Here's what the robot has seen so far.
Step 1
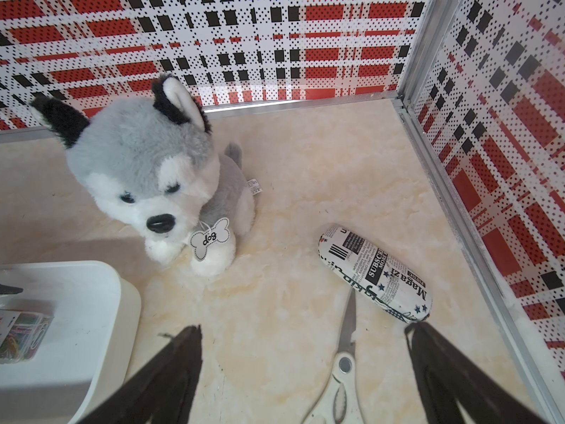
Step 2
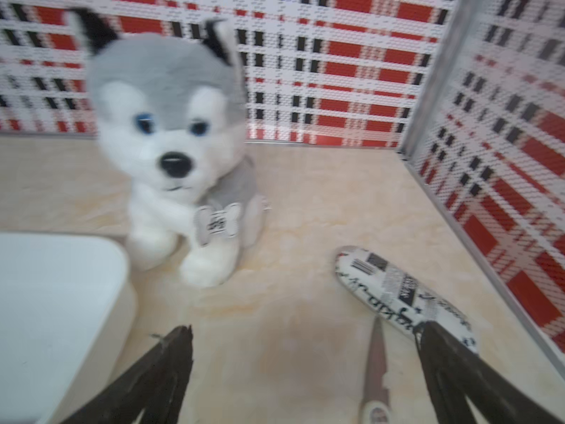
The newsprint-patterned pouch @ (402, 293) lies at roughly 24 cm from the camera.
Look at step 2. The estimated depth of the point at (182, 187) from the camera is 18 cm.
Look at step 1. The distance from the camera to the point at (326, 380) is 28 cm.
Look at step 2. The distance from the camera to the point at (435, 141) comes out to 52 cm.
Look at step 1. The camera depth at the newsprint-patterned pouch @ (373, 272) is 30 cm.
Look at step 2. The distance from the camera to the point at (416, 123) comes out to 54 cm.
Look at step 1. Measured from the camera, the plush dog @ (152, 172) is 19 cm away.
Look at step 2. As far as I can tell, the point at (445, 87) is 47 cm from the camera.
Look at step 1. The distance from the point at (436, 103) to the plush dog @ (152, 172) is 54 cm.
